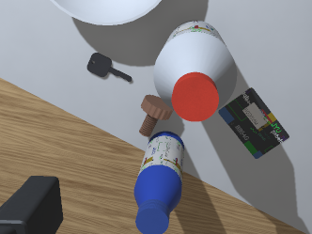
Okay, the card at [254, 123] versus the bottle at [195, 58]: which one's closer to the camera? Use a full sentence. Measured from the camera, the closer of the card at [254, 123] and the bottle at [195, 58] is the bottle.
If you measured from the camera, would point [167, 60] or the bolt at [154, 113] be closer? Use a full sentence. Of point [167, 60] and the bolt at [154, 113], the camera is closer to point [167, 60].
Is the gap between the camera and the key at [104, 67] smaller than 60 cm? yes
